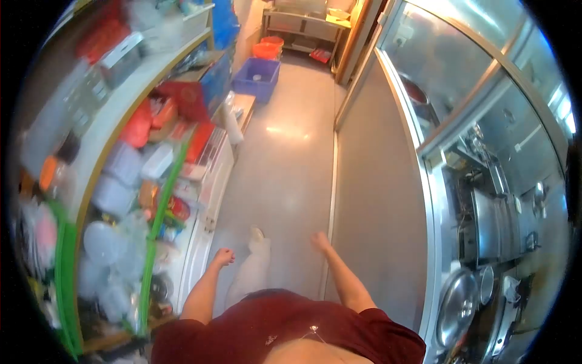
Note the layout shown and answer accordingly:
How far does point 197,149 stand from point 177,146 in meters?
0.337

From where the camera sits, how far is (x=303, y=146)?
67.67 inches

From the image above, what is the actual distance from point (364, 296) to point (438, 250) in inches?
10.26

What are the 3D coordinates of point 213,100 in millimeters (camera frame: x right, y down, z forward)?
(-340, -330, 664)

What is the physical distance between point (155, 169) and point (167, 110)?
21.1 centimetres

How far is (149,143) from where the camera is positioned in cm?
52.8

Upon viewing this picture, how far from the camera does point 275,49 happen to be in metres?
1.993

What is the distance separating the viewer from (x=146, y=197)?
49.5cm

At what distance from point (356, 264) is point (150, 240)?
1.383 meters

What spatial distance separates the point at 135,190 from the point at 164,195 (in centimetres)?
14.1

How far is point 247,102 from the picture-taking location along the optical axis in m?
1.588

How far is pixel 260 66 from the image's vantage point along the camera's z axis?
1.996m

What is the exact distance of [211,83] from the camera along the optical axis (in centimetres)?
57.7

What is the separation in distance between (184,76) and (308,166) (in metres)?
1.244

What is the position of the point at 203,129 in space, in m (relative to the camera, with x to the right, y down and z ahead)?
(-0.508, -0.281, 0.914)

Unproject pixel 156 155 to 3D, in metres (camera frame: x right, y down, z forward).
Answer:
(-0.507, -0.090, 0.533)

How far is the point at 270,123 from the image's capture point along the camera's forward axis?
183.1 centimetres

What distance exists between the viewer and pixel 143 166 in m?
0.501
